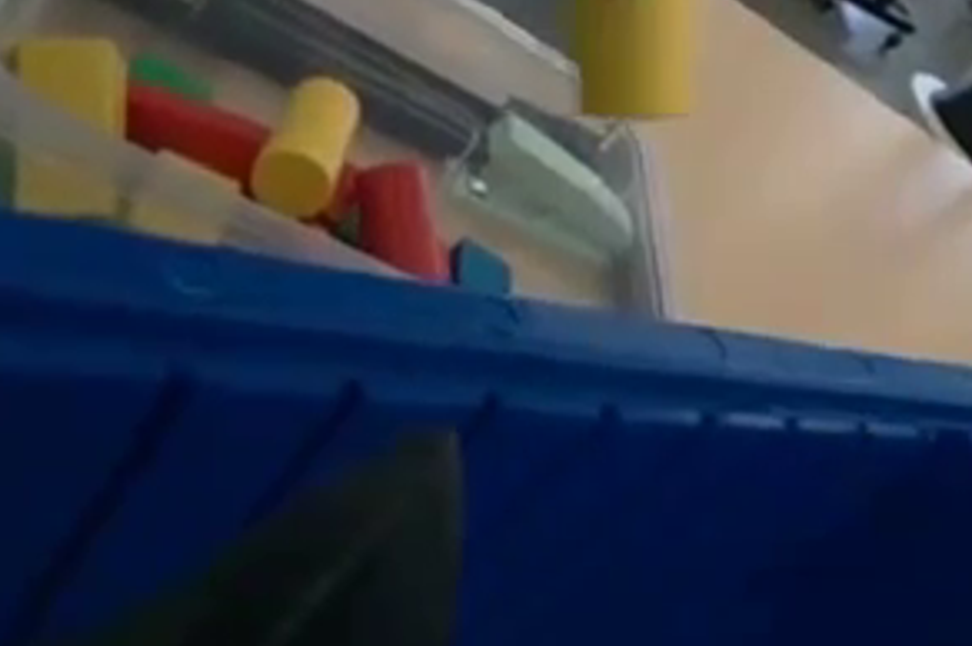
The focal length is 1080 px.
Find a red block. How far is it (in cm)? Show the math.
Pixel: (178, 124)
Edges: (126, 103), (255, 158)
Span in the image = √((255 − 126)² + (158 − 103)²) = 140 px
Actual span ≈ 5.0 cm
Depth = focal length × actual span ÷ span in the image = 1080 × 5.0 ÷ 140 = 38.6 cm
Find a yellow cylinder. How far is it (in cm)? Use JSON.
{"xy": [311, 141], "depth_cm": 41.0}
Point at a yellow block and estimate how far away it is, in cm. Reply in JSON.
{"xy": [634, 18], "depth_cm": 25.0}
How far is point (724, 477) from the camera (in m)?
0.301
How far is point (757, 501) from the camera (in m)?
0.323
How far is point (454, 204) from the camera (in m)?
0.610
